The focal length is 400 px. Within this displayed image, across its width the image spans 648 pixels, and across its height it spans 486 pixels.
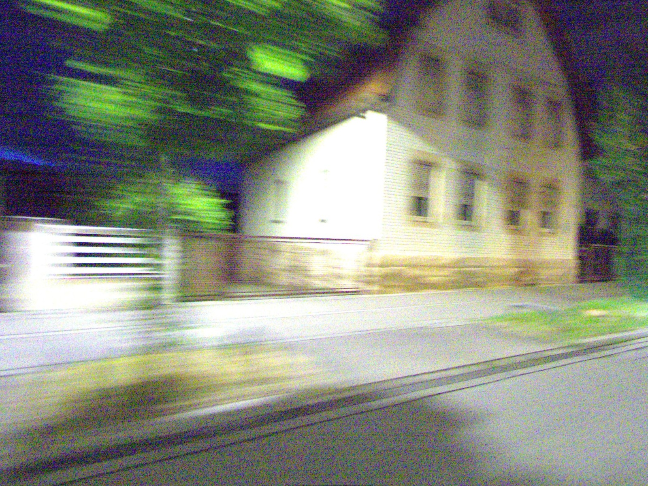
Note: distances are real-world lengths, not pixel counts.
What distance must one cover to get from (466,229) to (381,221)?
3225 millimetres

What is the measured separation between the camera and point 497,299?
9.56 meters

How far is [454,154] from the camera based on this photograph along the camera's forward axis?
11.4 meters

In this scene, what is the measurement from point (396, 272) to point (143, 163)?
24.8 ft

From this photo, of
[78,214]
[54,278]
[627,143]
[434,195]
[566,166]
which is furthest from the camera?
[78,214]

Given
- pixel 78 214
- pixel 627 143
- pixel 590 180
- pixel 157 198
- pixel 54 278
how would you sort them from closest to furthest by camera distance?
pixel 157 198 → pixel 54 278 → pixel 627 143 → pixel 78 214 → pixel 590 180

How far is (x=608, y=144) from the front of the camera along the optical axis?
30.4ft

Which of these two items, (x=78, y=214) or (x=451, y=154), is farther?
(x=78, y=214)

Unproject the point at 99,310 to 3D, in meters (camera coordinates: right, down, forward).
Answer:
(-3.85, 1.12, 7.01)

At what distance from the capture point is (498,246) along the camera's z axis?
12558 millimetres

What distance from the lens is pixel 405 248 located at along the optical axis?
35.0 feet

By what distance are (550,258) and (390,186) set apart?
735 centimetres

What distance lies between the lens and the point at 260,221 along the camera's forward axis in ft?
56.7

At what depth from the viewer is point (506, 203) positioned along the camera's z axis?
42.3ft

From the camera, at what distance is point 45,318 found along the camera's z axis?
6352 mm

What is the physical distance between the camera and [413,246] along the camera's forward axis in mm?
10827

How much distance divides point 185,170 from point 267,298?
4.70 m

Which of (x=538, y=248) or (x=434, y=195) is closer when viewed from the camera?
(x=434, y=195)

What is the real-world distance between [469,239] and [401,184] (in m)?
3.02

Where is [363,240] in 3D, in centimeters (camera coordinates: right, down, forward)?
(101, -5, 1016)

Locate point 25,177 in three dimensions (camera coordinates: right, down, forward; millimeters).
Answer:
(-28593, -5999, 39513)

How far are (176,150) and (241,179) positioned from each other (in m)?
16.0

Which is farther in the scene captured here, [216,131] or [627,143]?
[627,143]
